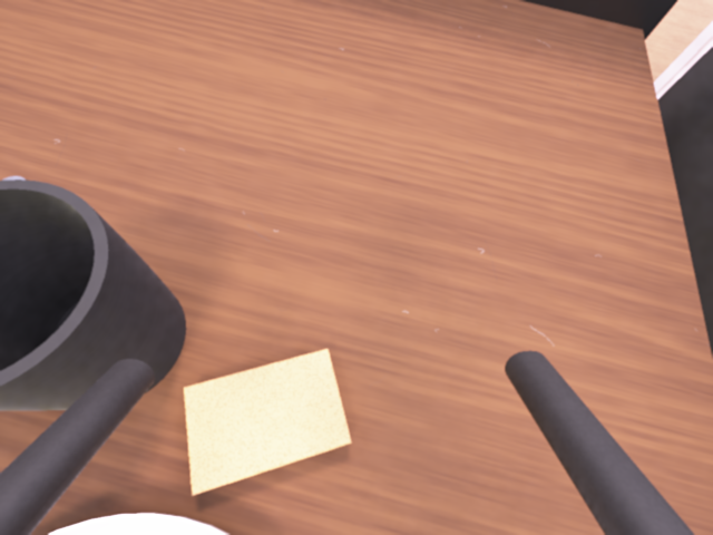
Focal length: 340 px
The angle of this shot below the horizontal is 65°.
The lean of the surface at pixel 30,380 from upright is 1°.
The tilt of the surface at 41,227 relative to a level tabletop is 88°.
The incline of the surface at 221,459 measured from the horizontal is 0°.
